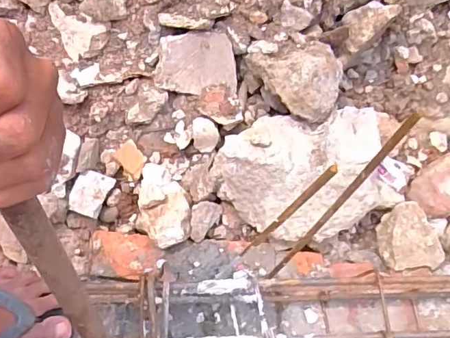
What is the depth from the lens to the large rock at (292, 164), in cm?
75.1
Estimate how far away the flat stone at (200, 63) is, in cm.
79.7
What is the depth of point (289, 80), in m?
0.716
